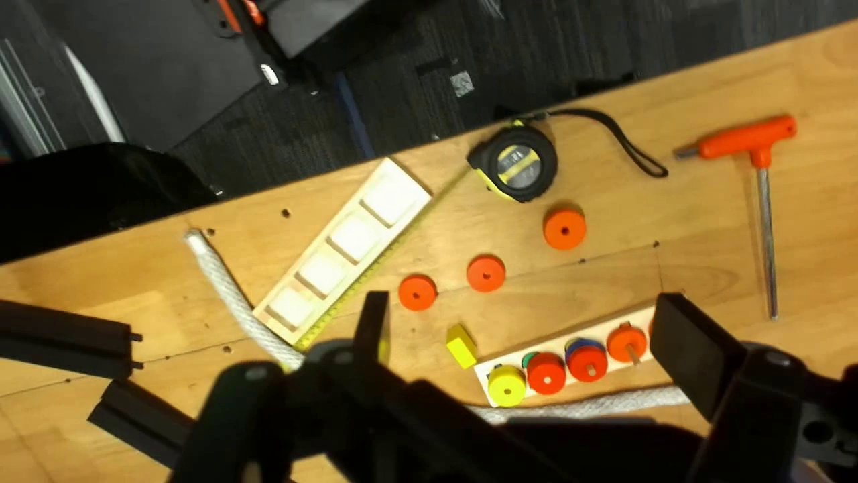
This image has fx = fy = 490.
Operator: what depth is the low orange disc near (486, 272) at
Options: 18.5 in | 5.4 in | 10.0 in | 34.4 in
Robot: 18.5 in
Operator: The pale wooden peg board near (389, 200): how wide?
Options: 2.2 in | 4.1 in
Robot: 2.2 in
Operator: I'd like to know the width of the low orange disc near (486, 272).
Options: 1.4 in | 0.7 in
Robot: 1.4 in
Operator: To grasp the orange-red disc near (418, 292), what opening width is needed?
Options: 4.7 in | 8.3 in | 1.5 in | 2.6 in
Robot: 1.5 in
